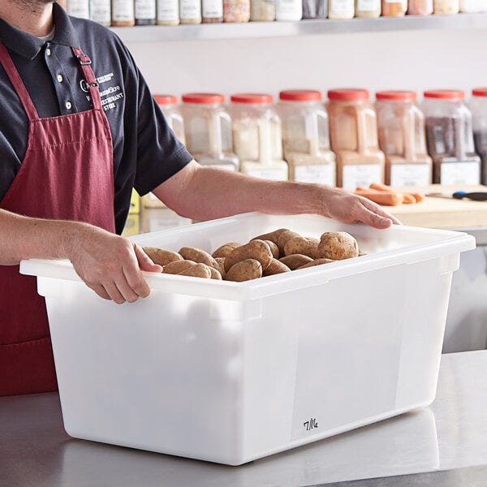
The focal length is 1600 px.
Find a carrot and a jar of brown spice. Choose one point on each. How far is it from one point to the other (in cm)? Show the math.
Carrot: at (381, 196), depth ≈ 405.4 cm
Jar of brown spice: at (402, 139), depth ≈ 449.2 cm
Gap across the image ≈ 20.0 cm
Depth gap = 449.2 - 405.4 = 43.8 cm
Total distance = sqrt(gap across the image^2 + depth gap^2) = sqrt(20.0^2 + 43.8^2) = 48.2 cm
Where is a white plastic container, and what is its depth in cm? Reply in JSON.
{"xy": [255, 343], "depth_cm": 244.7}
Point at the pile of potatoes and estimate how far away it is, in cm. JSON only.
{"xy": [256, 256], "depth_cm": 260.4}
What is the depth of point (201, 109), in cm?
441.1
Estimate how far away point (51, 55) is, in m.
3.01
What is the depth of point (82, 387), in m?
2.59
